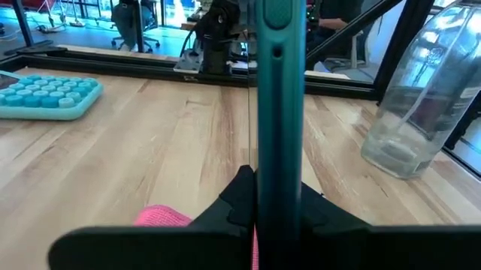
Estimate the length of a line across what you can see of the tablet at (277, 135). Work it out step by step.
Real size ≈ 1.1 cm
Opposite edges: (258, 135), (302, 135)
Apparent size = 302 - 258 = 44 px
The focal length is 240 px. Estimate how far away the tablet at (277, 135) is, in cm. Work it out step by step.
Distance from the camera = focal length · real size / apparent size = 240 · 1.1 / 44 = 6.0 cm
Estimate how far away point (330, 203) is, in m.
0.071
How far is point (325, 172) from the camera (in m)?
0.297
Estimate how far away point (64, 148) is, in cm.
27.6
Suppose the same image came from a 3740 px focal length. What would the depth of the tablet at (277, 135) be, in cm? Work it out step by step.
Distance from the camera = focal length · real size / apparent size = 3740 · 1.1 / 44 = 93.5 cm
